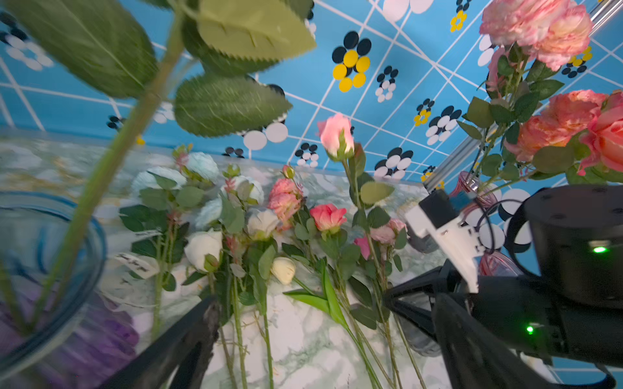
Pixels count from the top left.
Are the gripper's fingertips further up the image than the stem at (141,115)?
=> Nope.
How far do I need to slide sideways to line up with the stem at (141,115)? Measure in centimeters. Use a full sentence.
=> The lateral shift required before the jaws line up with the stem at (141,115) is 8 cm to the left.
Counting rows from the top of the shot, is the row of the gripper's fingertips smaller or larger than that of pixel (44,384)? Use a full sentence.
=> The row number is smaller for the gripper's fingertips.
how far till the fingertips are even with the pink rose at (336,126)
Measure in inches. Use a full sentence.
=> Counting only the direction the gripper points, the pink rose at (336,126) is ahead of the jaw tips by 9 in.
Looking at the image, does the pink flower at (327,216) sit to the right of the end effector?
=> Yep
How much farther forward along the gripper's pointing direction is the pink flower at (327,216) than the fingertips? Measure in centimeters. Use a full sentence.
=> For the fingertips to be even with the pink flower at (327,216), the arm must advance 33 cm.
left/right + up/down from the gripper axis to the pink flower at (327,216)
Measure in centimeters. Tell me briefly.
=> You'd move 1 cm to the right and 19 cm down.
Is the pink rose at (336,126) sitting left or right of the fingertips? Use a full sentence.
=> To reach the pink rose at (336,126), the hand has to go right.
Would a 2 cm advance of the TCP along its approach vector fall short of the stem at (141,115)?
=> Yep
